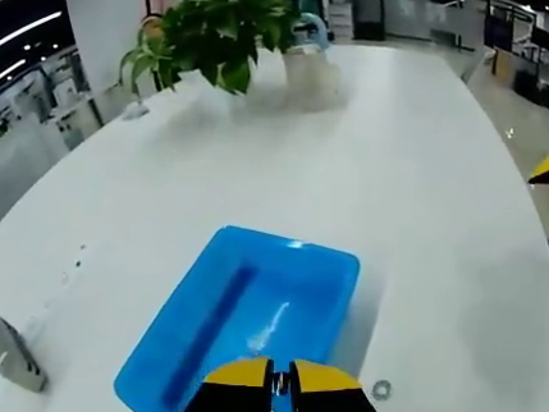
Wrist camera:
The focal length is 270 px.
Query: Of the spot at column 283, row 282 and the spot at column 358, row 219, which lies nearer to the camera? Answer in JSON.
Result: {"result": "spot at column 283, row 282"}
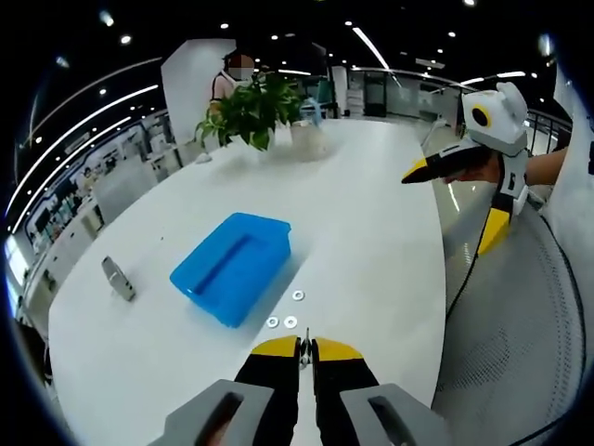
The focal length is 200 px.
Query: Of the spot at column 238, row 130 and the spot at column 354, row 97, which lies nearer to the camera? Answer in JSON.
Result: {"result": "spot at column 238, row 130"}
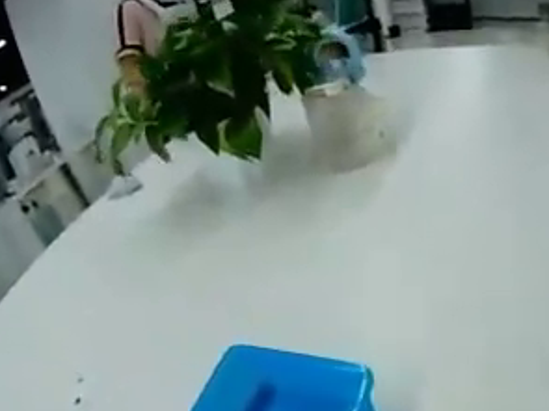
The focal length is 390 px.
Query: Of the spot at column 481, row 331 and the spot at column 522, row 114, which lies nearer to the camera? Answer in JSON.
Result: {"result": "spot at column 481, row 331"}
